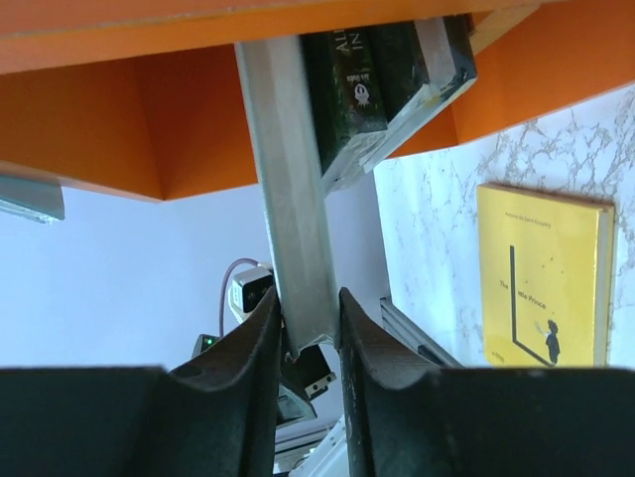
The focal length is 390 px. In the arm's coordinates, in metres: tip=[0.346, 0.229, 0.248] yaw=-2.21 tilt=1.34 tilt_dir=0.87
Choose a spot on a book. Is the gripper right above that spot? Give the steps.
Book: at (546, 245)
Going straight down, the gripper lands: right of the image
Error right in the image ≈ -0.085 m
Error up in the image ≈ -0.122 m
Image right, in the arm's axes = (cos(yaw), sin(yaw)) = (cos(-2.21), sin(-2.21)) = (-0.597, -0.803)
Image up, in the arm's axes = (-sin(yaw), cos(yaw)) = (0.803, -0.597)
Move = error right × image right + error up × image up = -0.085 × (-0.597, -0.803) + (-0.122) × (0.803, -0.597) = (-0.047, 0.141) m
Target = tip + move = (0.346, 0.229) + (-0.047, 0.141) = (0.299, 0.370) m
Distance to move = √((-0.047)² + 0.141²) = 0.149 m
Lined up (within 0.02 m)? 0.149 ≥ 0.02, so no
